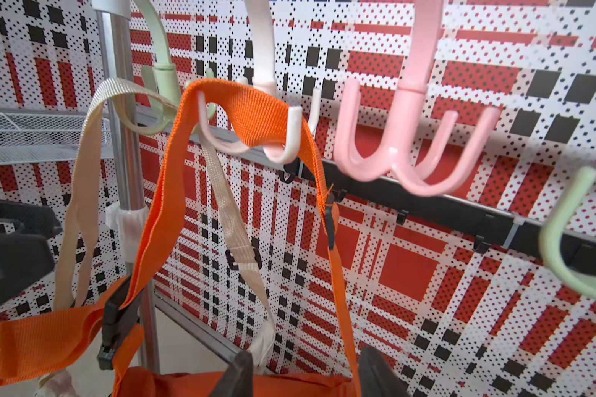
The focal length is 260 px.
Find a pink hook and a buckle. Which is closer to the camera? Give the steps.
Pink hook: pixel (391, 158), depth ≈ 11.0 cm
Buckle: pixel (119, 318), depth ≈ 17.7 cm
Comparison: 11.0 < 17.7
Closer: pink hook
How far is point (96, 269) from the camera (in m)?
0.64
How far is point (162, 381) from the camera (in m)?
0.28
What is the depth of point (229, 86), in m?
0.14
